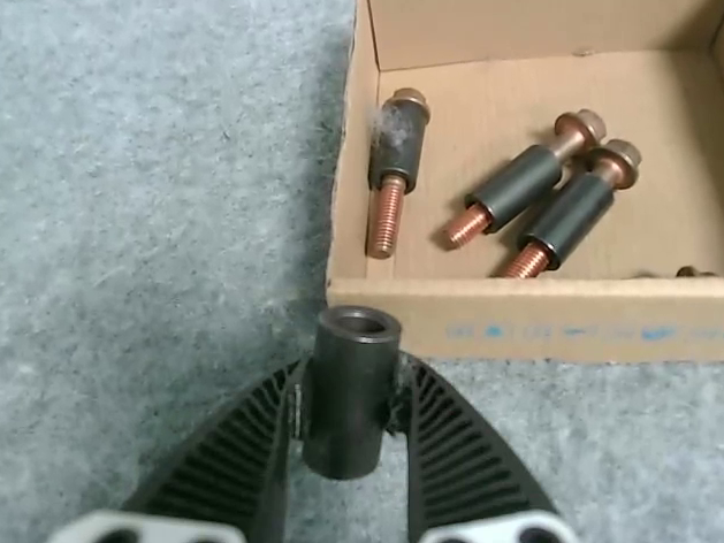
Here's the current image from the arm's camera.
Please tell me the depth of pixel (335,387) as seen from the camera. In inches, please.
Estimated at 4.5 in.
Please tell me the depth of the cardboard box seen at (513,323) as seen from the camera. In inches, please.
Estimated at 5.6 in.
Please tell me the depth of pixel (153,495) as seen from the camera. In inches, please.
Estimated at 3.2 in.
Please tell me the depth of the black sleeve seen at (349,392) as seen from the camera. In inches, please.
Estimated at 4.5 in.
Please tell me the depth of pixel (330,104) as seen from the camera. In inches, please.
Estimated at 9.4 in.
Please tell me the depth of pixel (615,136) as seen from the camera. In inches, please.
Estimated at 8.0 in.
